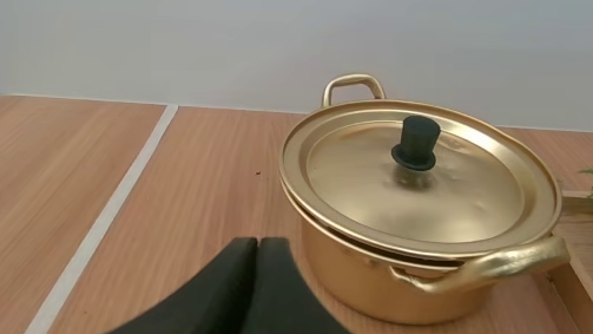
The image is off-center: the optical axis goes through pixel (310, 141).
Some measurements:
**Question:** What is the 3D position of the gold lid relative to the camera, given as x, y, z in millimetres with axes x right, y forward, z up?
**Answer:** (103, 263, -33)

